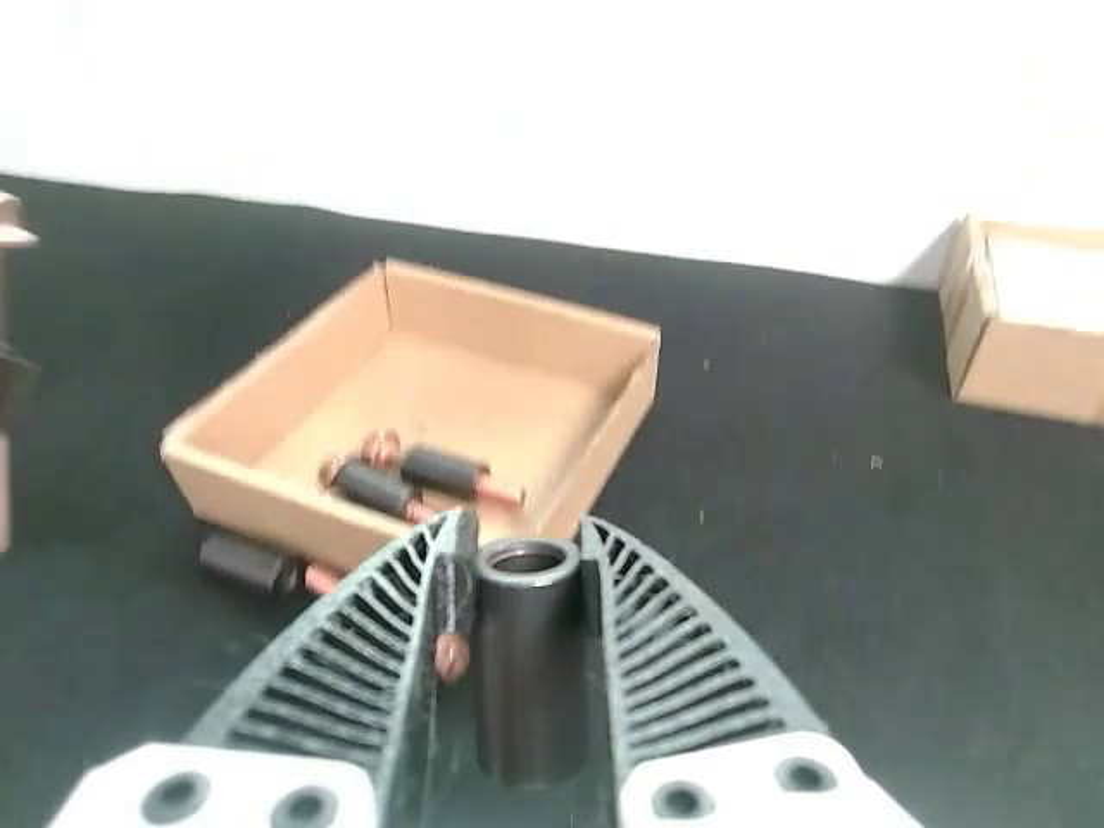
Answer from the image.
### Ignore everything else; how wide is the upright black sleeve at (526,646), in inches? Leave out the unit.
0.7

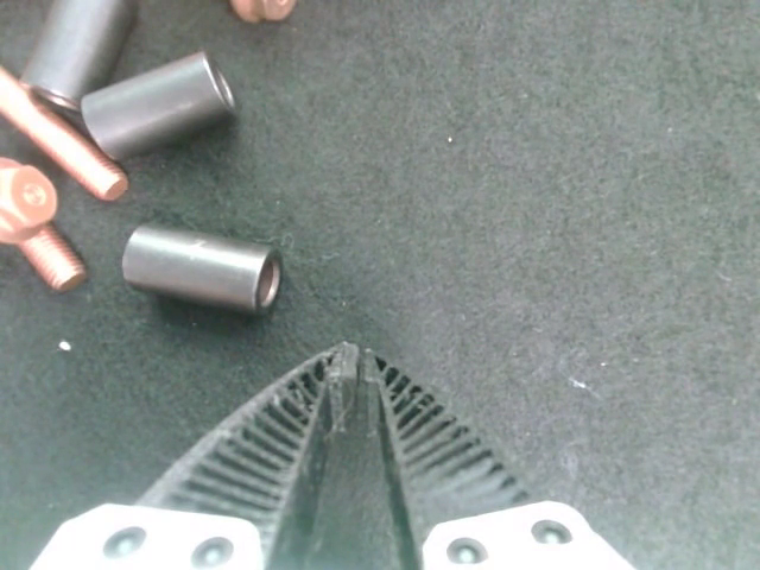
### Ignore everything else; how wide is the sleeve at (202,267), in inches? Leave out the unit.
0.7

